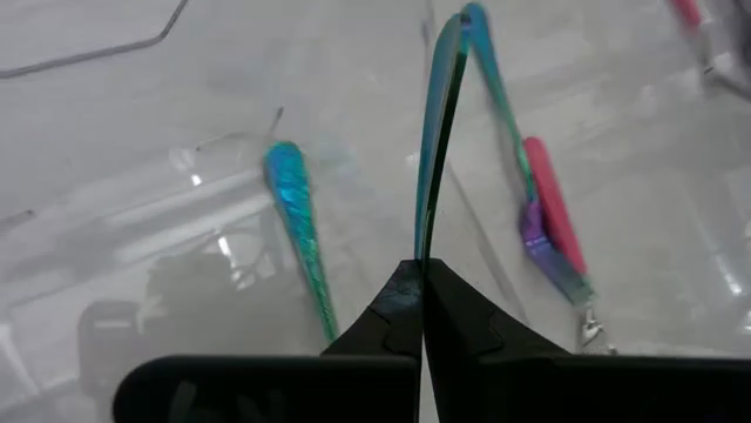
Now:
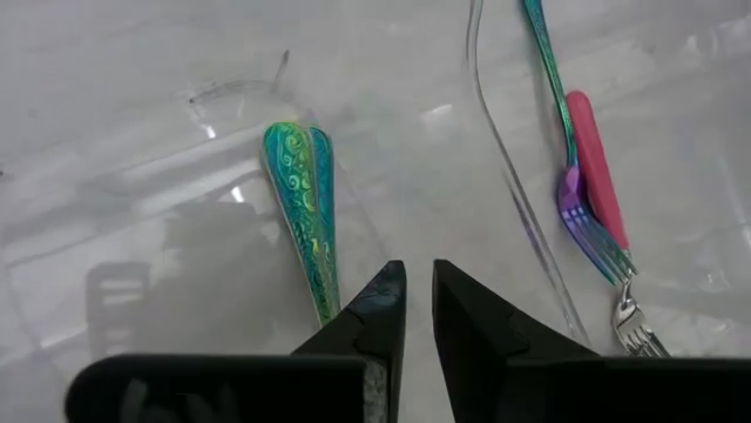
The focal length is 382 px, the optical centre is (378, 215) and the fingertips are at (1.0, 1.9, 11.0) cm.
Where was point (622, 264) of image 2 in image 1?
[583, 289]
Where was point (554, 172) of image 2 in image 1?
[517, 207]
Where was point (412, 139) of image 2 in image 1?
[389, 182]
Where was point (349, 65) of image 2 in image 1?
[335, 119]
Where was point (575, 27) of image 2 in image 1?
[532, 81]
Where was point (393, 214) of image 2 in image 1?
[373, 246]
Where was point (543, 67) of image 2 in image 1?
[502, 117]
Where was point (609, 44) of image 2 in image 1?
[564, 96]
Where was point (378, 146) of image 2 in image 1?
[357, 189]
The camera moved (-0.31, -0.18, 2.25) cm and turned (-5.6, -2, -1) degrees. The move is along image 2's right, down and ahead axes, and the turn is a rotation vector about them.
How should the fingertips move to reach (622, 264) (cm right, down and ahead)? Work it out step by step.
In image 1: (583, 289)
Lens distortion: small
Without the rotation = (583, 289) rotated by (5.6, 2, 1) degrees = (596, 256)
Shift in x = 596 − 622 = -26 px
Pixels from centre = 596 − 378 = 218 px
Depth = (focal length × move right − pixels from centre × move ahead) ÷ shift = (382 × (-0.31) − 218 × 2.25) ÷ (-26) = (-118.42 − 490.5) ÷ (-26) = -608.92 ÷ (-26) = 23.4 cm
Right of the camera ≈ 15.1 cm
Down from the camera ≈ 3.1 cm
Offset = (right, down, depth) − fingertips = (15.1, 3.1, 23.4) − (1.0, 1.9, 11.0) = (14.1, 1.2, 12.4) cm
Would the fingertips close on that exact spot? no
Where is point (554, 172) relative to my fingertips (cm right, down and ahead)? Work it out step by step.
In image 1: (517, 207)
Lens distortion: small, but the shift is too small to rely on once the turn is undone
Estimated depth ≈ 21.7 cm
Right of the camera = (x − centre x) × depth ÷ focal length = (554 − 378) × 21.7 ÷ 382 = 10.0 cm
Down from the camera = (y − centre y) × depth ÷ focal length = (172 − 215) × 21.7 ÷ 382 = -2.4 cm
Offset = (right, down, depth) − fingertips = (10.0, -2.4, 21.7) − (1.0, 1.9, 11.0) = (9.0, -4.3, 10.7) cm
Would the fingertips close on that exact spot? no
